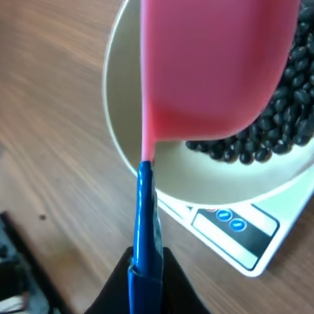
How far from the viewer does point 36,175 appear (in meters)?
0.490

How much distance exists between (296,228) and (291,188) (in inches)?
1.69

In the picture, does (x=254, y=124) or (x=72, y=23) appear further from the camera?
(x=72, y=23)

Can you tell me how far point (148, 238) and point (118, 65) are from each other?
6.97 inches

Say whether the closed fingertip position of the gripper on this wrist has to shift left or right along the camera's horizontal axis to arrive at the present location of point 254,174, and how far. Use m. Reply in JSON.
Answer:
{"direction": "right", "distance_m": 0.069}

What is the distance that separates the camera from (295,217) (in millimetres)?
213

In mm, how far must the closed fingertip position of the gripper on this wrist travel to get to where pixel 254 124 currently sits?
139

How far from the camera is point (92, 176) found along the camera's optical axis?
394 mm

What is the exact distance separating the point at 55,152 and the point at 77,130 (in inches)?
2.69

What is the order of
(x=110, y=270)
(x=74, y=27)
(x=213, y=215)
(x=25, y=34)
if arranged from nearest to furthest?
(x=213, y=215) → (x=110, y=270) → (x=74, y=27) → (x=25, y=34)

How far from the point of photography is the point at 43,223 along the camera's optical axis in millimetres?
483

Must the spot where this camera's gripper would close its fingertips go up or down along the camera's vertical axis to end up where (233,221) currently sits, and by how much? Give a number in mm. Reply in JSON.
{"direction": "down", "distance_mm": 21}

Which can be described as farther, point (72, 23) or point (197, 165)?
point (72, 23)

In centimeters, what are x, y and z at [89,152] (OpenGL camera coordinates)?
(-9.5, 0.7, -39.7)

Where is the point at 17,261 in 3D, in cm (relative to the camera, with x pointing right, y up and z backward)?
(-24.5, -18.5, -48.9)

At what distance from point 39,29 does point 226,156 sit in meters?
0.417

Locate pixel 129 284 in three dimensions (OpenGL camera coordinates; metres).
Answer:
(-0.006, -0.030, -0.065)

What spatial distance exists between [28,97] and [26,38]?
0.105 metres

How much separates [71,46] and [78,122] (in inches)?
4.53

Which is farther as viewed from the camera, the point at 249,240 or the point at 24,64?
the point at 24,64

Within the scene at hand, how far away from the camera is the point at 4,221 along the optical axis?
559 mm

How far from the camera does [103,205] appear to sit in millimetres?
381

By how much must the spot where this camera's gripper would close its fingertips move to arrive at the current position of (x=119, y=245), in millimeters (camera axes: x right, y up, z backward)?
(-46, -80, -270)

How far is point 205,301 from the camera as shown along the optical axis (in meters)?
0.287

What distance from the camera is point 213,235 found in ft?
0.855

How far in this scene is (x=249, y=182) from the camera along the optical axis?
7.25 inches

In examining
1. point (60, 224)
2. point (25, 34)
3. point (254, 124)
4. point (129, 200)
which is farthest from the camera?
point (25, 34)
